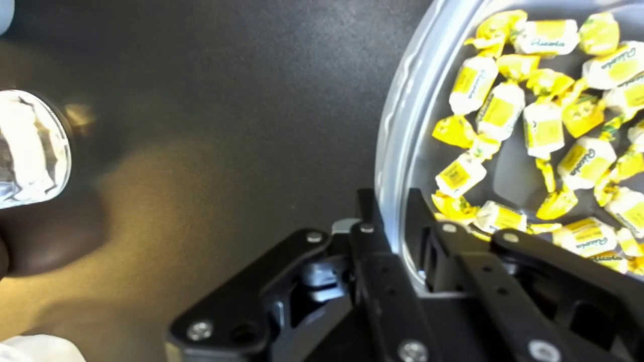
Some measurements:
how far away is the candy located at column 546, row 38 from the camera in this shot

16.1 centimetres

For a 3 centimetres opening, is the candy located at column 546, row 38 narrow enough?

yes

